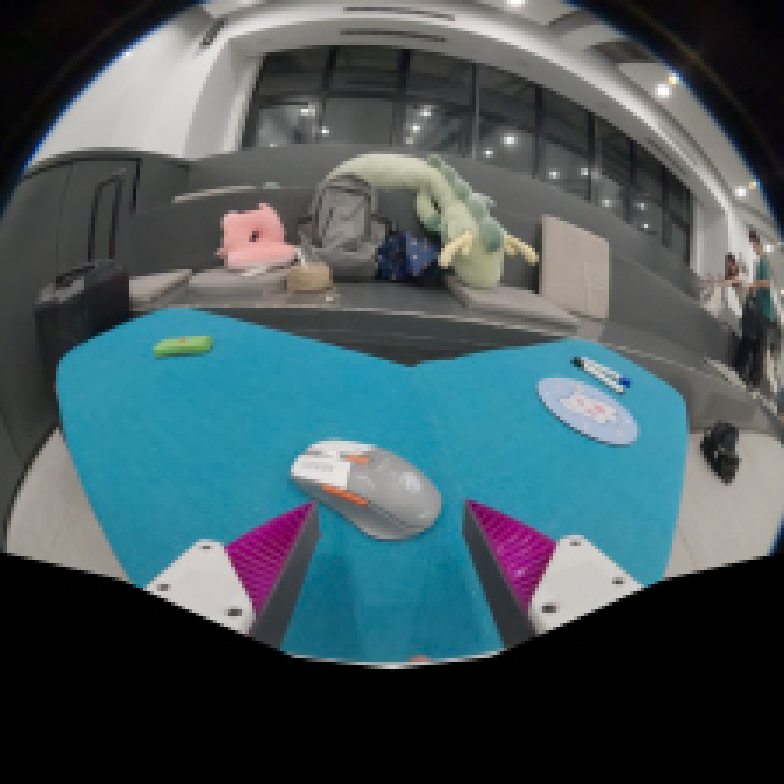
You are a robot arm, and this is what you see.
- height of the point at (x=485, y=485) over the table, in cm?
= 0.0
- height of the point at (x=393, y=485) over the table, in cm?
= 3.0
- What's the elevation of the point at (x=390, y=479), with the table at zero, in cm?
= 3.2
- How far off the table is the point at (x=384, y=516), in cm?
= 1.9
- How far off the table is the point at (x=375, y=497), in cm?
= 2.8
